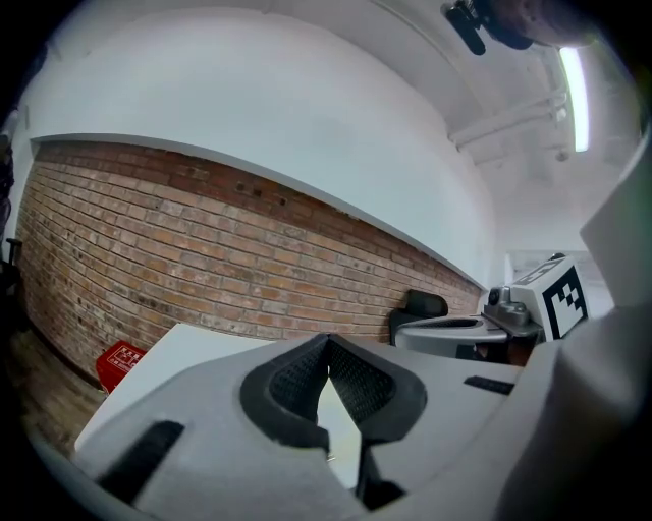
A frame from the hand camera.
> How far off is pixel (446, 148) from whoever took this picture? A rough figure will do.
108 cm
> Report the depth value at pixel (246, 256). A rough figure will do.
60 cm
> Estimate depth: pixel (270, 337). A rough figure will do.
63 cm
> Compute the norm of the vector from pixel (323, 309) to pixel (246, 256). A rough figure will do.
44 cm
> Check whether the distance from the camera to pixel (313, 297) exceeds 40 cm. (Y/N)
Y
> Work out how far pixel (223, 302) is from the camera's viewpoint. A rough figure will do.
56 cm
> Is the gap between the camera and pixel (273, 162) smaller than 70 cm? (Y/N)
Y
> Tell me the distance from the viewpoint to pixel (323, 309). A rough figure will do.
73 cm
